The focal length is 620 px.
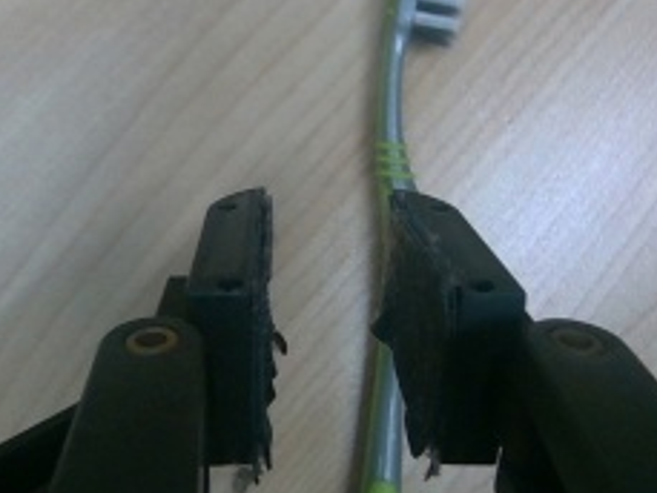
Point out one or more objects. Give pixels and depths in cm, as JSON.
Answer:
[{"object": "slim green-and-grey plastic toothbrush", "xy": [391, 167], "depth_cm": 15.6}]

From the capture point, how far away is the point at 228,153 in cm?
15.7

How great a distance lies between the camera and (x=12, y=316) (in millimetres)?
152

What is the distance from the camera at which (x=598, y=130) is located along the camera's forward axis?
0.552 ft

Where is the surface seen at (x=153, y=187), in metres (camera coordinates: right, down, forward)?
(-0.045, -0.015, 0.155)

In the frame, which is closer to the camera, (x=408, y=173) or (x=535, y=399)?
(x=535, y=399)

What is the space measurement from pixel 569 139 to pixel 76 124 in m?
0.128

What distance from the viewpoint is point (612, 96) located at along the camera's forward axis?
16.9cm

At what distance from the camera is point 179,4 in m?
0.156

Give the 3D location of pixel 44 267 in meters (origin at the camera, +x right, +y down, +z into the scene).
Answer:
(-0.072, 0.006, 0.152)

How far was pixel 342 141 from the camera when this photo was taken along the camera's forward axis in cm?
16.1

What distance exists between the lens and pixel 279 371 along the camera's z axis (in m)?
0.159

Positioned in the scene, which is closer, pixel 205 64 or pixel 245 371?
pixel 245 371

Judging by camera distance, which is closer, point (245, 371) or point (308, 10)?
point (245, 371)

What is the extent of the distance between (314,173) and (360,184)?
1.2cm

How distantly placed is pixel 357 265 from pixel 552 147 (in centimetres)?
5.9

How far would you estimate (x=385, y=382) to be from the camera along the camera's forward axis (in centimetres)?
15.9

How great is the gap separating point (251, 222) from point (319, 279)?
6.7cm
